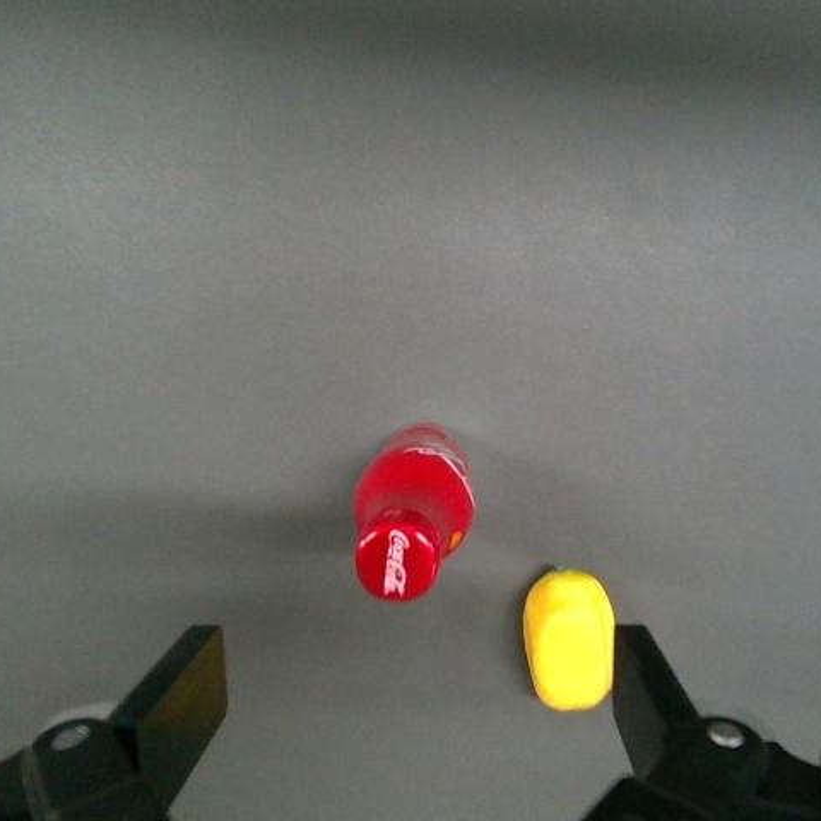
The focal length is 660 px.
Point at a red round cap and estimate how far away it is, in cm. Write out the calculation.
Location: (397, 560)
Opposite edges: (356, 561), (440, 561)
Apparent size = 440 - 356 = 84 px
Actual size ≈ 2.6 cm
Distance from the camera = focal length · actual size / apparent size = 660 · 2.6 / 84 = 20.4 cm
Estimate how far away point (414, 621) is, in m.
0.398
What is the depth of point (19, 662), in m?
0.398
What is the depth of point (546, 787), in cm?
40.7
